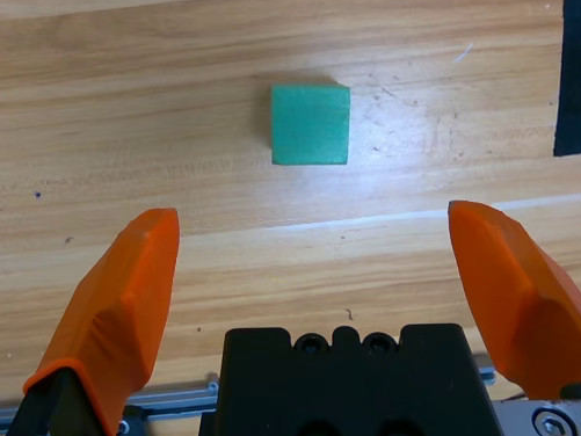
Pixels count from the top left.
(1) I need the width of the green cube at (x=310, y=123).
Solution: 39 millimeters
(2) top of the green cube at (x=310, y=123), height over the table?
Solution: 42 millimeters
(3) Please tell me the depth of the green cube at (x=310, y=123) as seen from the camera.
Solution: 234 millimeters
